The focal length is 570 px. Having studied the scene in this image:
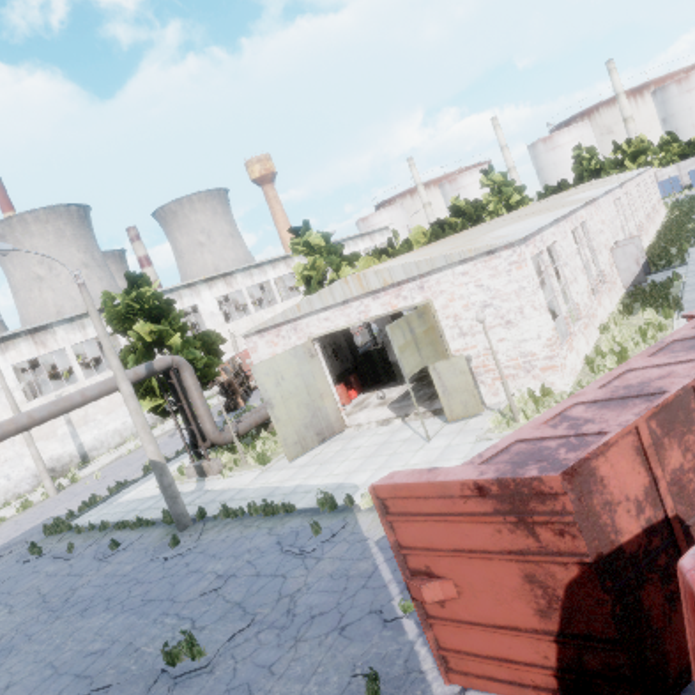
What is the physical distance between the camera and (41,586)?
19236 mm

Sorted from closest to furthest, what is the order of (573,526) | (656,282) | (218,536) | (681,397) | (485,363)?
1. (573,526)
2. (681,397)
3. (218,536)
4. (485,363)
5. (656,282)

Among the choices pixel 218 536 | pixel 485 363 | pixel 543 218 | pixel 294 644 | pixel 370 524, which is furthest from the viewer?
pixel 543 218

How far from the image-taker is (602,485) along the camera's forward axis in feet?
20.5

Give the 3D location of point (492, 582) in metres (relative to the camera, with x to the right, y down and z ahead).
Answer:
(1.80, 2.87, 7.04)

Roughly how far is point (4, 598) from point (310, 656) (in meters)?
14.4

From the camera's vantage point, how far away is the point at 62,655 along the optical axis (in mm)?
13900

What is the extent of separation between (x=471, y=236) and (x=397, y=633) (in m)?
17.4

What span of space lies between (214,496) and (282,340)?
6458 millimetres

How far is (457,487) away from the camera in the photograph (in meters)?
6.83

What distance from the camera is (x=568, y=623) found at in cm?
655

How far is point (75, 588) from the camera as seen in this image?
17.9 metres

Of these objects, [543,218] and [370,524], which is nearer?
[370,524]

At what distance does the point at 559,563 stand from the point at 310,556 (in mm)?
8427

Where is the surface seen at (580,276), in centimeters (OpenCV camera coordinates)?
(937, -286, 2204)

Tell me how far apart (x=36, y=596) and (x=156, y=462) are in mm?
5318

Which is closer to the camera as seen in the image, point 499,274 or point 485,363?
point 499,274

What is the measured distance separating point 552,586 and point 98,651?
11.2 metres

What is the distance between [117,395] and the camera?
42664mm

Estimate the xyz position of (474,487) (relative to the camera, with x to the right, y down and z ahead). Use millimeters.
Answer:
(1509, 1623, 6668)

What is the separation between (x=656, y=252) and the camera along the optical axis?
3367 centimetres

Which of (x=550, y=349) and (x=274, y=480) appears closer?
(x=550, y=349)

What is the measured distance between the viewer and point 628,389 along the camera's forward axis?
7.36m
